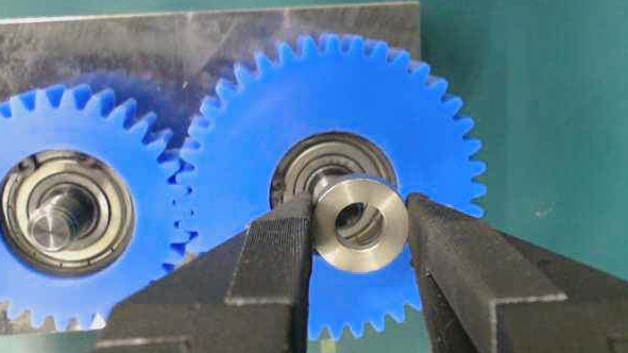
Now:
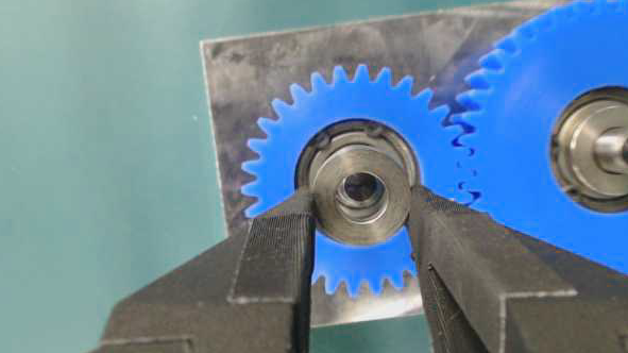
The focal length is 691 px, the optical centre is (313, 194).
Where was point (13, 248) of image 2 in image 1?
out of view
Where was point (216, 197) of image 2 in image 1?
out of view
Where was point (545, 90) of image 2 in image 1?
[269, 132]
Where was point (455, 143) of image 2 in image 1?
[171, 180]
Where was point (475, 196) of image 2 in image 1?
[192, 235]
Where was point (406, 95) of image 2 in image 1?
[117, 128]
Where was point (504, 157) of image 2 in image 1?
[223, 198]
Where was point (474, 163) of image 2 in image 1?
[191, 202]
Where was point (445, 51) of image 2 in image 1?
[199, 56]
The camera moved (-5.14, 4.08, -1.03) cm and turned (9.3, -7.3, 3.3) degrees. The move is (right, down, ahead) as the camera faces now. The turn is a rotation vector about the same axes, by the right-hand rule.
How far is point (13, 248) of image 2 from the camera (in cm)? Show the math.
Match in image 1: out of view, so can't triangulate
Depth ~ 24.8 cm
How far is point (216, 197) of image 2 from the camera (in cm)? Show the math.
Match in image 1: out of view, so can't triangulate
Depth ~ 24.7 cm
